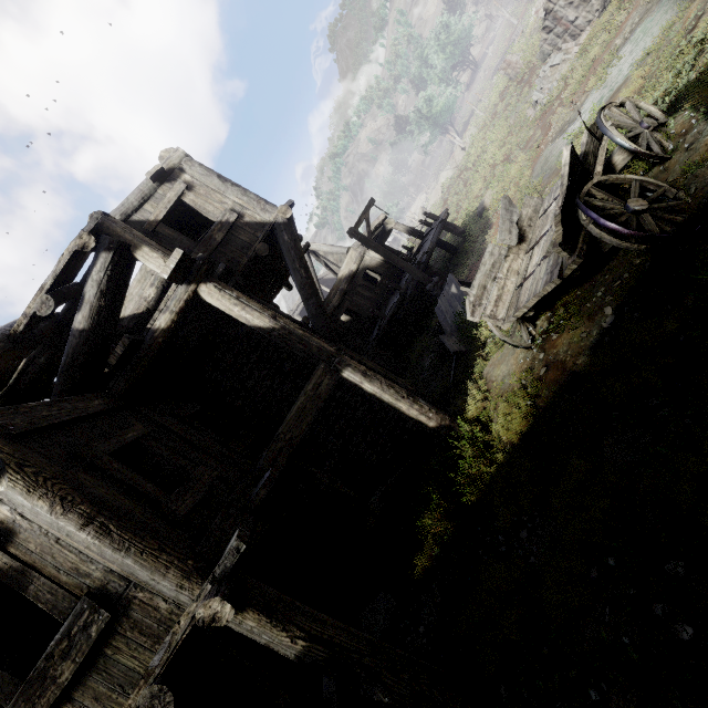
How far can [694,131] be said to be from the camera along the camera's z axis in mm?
3998

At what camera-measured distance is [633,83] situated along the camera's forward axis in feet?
23.5

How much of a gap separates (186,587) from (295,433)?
274 centimetres

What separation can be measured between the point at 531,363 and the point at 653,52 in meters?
7.29

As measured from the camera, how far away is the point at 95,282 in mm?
5621

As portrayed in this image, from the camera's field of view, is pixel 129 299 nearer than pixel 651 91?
No

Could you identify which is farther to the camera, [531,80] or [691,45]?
[531,80]

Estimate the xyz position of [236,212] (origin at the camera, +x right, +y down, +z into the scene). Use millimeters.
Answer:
(-2733, -3272, 8211)

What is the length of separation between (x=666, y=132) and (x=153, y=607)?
321 inches

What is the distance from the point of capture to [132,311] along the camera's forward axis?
1020cm

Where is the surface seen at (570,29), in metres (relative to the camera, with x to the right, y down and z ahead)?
(8.41, -12.62, 13.76)

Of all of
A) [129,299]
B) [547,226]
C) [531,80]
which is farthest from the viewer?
[531,80]

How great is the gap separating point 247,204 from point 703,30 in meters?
8.26

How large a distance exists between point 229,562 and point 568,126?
13.7 metres

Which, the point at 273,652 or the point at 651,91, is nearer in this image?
the point at 651,91

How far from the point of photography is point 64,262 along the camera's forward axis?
540 centimetres

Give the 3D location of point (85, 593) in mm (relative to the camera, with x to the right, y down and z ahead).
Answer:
(-2550, 2277, 3365)

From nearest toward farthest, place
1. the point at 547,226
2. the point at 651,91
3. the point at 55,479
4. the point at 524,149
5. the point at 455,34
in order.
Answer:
the point at 55,479 → the point at 547,226 → the point at 651,91 → the point at 524,149 → the point at 455,34

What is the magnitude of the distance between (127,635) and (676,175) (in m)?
7.64

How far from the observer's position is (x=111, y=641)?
135 inches

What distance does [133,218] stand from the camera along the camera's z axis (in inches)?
316

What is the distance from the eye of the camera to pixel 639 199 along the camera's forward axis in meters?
3.76

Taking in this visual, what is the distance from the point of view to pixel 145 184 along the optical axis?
314 inches
